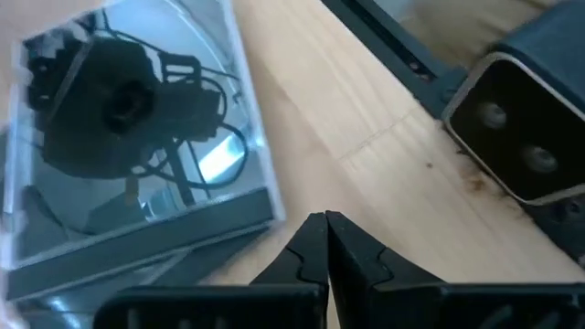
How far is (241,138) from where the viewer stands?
119 millimetres

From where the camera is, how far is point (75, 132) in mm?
132

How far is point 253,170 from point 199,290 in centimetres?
7.9

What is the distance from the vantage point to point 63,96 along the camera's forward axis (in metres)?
0.136

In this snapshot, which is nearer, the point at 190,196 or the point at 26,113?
the point at 190,196

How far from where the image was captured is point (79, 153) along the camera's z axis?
0.130 m

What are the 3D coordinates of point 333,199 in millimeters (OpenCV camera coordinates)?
(15, 13, 120)

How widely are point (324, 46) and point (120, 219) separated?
0.383ft

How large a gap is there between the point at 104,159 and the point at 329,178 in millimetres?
97

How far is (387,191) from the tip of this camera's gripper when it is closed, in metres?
0.029

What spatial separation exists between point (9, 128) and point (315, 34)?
0.154 m

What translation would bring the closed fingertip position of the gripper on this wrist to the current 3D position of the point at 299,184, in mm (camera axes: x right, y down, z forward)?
(-8, -12, 15)

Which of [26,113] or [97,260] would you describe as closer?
[97,260]

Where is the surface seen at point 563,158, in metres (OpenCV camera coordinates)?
(0.072, -0.002, 0.079)

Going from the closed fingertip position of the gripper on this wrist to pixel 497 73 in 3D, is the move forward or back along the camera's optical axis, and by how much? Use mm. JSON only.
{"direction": "back", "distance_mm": 27}

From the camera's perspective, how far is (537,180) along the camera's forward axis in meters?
0.091

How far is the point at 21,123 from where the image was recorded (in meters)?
0.139

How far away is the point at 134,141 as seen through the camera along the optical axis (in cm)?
12.7

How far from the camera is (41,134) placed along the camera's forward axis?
135 mm

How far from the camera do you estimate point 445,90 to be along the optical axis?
12.0 cm

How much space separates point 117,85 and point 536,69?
0.153 meters

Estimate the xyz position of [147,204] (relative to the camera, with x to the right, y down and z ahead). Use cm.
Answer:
(-5.9, 1.5, 11.8)

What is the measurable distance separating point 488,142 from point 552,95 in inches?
1.19

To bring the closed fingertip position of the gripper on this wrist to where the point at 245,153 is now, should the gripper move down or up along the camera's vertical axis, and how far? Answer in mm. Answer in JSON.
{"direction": "up", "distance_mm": 24}
